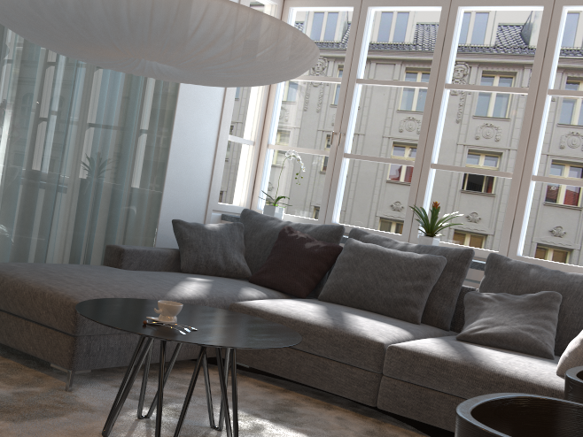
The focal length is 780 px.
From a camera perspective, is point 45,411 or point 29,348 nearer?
point 45,411

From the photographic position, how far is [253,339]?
2761mm

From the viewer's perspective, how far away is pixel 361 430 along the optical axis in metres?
3.48

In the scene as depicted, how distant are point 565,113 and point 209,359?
58396mm

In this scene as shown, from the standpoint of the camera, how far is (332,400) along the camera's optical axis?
396 cm

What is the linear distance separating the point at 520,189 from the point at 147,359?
2765mm

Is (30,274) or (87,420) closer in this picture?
(87,420)

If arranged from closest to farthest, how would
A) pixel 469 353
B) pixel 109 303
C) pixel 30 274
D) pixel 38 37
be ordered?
pixel 109 303, pixel 38 37, pixel 469 353, pixel 30 274

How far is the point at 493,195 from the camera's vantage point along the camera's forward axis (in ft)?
200

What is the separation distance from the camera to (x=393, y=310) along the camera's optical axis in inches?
168

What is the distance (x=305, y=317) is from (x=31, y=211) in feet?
5.62

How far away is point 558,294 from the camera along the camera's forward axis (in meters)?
3.93

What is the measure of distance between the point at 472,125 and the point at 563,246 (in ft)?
39.9

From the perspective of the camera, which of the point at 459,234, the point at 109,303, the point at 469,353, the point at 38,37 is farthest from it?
the point at 459,234

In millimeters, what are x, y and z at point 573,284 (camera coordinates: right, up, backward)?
(1454, -340, -3992)

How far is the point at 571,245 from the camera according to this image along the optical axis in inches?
2245

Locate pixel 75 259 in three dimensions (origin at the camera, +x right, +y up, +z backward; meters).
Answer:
(-1.30, -0.25, -4.76)

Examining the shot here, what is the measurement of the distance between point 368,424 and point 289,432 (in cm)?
50

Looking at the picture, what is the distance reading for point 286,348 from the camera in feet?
12.8

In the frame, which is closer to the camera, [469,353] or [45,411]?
[45,411]

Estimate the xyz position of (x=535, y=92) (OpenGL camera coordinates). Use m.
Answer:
(1.50, 0.77, -4.83)

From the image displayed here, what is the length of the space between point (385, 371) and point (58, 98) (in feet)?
7.94

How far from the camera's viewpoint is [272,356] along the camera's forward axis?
3941mm
